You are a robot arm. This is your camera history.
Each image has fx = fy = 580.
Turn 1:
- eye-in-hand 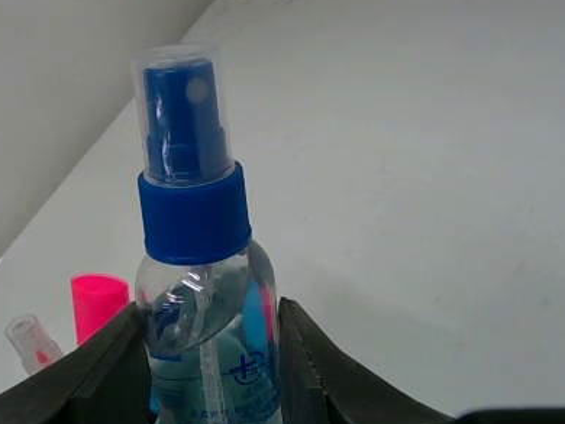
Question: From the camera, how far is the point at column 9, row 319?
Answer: 56.2cm

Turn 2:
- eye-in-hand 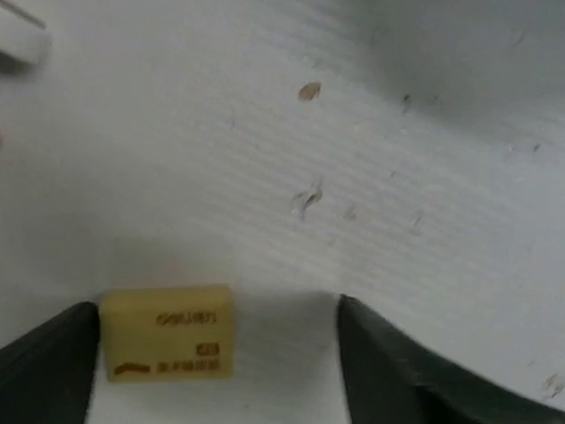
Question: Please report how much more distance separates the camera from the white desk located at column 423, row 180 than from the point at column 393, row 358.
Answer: 5.0cm

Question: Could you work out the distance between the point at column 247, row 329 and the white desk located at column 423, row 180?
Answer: 6.0cm

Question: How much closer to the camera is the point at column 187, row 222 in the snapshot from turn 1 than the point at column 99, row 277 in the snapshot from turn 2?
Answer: 3.4cm

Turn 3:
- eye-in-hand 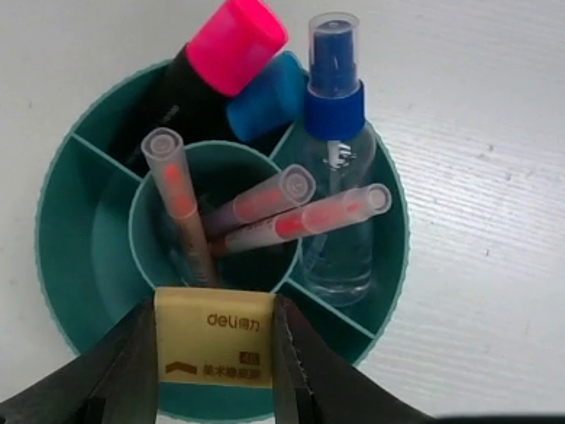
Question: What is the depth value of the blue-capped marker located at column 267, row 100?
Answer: 22.5cm

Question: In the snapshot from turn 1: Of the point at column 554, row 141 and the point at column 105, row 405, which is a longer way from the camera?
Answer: The point at column 554, row 141

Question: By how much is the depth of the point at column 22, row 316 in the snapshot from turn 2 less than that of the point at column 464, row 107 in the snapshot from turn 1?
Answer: 18.9cm

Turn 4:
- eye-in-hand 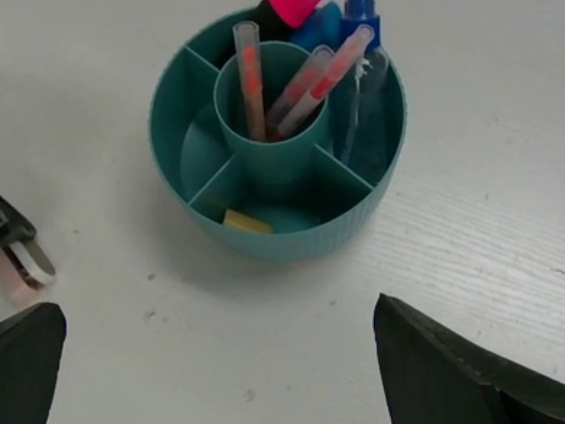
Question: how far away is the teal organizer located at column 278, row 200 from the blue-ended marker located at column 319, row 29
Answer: 10.9cm

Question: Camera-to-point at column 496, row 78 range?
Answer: 43.2cm

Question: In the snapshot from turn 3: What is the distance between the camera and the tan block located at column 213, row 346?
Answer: 14.4cm

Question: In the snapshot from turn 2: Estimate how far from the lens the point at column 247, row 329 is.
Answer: 15.2cm

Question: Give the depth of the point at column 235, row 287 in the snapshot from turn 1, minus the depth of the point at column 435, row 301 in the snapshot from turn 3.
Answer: -19.7cm

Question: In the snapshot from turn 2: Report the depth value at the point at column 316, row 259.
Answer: 15.1cm

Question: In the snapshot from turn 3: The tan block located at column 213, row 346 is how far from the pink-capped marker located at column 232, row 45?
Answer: 11.6cm

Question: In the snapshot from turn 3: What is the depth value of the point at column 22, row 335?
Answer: 30.5cm

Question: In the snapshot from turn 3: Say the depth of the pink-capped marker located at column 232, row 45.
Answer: 21.0cm

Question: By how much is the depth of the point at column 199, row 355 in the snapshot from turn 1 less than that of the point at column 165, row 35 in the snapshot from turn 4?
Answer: 34.3cm

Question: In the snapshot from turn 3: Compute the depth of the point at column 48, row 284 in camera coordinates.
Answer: 22.1cm

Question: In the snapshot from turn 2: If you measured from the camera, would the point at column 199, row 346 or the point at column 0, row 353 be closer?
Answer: The point at column 0, row 353

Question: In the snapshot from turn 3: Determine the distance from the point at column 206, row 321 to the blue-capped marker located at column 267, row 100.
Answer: 10.9cm

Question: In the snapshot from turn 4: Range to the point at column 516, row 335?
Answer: 37.6cm

